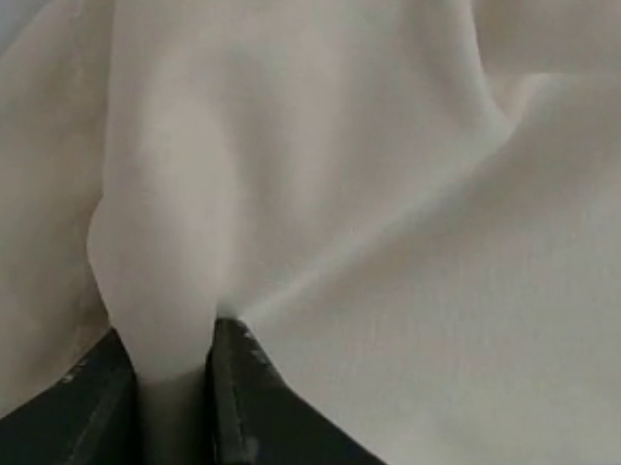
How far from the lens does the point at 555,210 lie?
197mm

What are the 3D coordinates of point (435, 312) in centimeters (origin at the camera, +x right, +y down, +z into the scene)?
(2.8, 1.8, 19.5)

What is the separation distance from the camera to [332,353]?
0.627 ft

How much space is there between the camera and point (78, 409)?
0.096 meters

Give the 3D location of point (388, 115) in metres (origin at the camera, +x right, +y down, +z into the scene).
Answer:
(0.015, -0.024, 0.174)

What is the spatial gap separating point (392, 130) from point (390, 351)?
0.051m

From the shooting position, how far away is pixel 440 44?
0.560ft

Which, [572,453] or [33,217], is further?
[572,453]

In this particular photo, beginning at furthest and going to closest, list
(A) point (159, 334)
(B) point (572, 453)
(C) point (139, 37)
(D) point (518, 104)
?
1. (B) point (572, 453)
2. (D) point (518, 104)
3. (C) point (139, 37)
4. (A) point (159, 334)

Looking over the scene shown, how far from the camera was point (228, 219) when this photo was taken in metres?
0.163

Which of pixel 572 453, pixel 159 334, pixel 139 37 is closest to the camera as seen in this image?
pixel 159 334

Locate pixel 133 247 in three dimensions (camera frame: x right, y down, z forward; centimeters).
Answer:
(-2.9, 0.2, 13.6)

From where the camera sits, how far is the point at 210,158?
15.7 cm

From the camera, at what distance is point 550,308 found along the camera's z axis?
8.01 inches

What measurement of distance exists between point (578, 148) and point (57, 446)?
0.145 m

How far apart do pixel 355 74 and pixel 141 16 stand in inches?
1.72

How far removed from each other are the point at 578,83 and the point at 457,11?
3.8 cm

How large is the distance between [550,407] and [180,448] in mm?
112

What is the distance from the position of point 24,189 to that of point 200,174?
41 mm

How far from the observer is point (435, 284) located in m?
0.193

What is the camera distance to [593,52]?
0.181 m

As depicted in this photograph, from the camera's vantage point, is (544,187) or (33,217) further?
(544,187)

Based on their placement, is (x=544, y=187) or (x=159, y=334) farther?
(x=544, y=187)
